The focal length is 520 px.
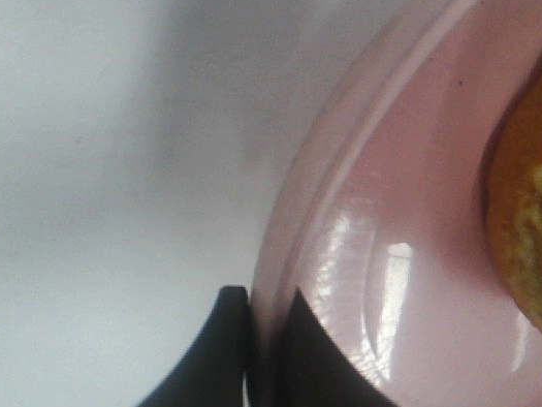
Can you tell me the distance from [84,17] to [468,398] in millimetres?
144

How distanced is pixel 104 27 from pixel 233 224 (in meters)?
0.066

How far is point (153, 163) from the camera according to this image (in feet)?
0.460

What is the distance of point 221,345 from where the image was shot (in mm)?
89

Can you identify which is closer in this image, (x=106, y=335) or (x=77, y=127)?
(x=77, y=127)

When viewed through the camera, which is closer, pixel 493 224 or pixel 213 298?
pixel 493 224

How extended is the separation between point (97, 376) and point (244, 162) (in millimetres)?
79

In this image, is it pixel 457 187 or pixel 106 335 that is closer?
pixel 457 187

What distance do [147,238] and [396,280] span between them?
0.228 feet

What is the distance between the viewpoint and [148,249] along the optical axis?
0.149 metres

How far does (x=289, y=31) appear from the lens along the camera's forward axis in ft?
0.467

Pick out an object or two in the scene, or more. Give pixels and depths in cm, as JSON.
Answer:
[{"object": "pink plate", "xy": [389, 271], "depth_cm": 13.1}]

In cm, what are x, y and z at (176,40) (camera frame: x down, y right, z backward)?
(-4.2, -2.4, -13.1)

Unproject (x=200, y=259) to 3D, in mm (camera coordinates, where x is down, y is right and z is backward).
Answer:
(17, -21, -157)

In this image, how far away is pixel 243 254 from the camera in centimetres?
16.2

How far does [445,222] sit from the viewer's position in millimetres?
133

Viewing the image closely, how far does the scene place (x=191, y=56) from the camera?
0.134 metres

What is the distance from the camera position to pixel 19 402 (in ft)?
0.492
